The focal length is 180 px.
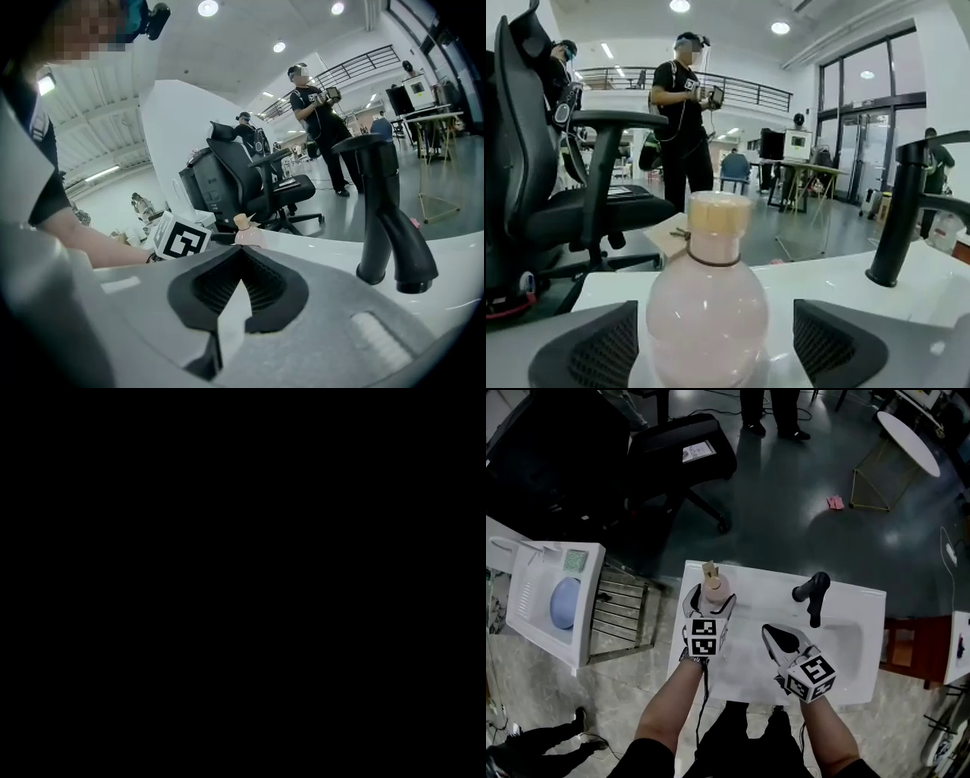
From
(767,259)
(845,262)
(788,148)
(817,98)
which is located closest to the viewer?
(845,262)

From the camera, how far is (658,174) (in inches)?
189.61

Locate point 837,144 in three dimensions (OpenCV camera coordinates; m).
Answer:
(3.134, -1.491, 4.777)

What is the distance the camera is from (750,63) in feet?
17.397

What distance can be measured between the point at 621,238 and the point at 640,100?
528.5 cm

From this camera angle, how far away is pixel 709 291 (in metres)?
0.076

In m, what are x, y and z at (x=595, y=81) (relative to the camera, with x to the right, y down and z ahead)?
(-3.964, -3.625, 4.308)

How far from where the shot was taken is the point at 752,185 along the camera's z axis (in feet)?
15.159

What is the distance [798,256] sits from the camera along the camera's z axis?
50.72 inches

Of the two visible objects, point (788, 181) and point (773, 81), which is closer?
point (788, 181)

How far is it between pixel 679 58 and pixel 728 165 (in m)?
1.650

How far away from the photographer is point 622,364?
0.158 feet

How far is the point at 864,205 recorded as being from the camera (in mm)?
3078

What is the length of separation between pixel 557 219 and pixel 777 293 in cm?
52.5

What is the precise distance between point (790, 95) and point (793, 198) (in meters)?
4.845

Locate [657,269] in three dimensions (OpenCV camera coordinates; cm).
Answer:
(-38.6, 40.8, 86.7)

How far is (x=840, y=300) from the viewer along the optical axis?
0.152 metres

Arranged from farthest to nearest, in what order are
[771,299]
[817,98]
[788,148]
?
[817,98] > [788,148] > [771,299]

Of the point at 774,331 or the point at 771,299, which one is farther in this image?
the point at 771,299

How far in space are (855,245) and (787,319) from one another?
6.703 feet

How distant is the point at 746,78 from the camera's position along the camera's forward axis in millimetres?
5393

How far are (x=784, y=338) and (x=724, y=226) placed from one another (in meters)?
0.113

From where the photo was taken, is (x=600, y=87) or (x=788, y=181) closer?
(x=788, y=181)
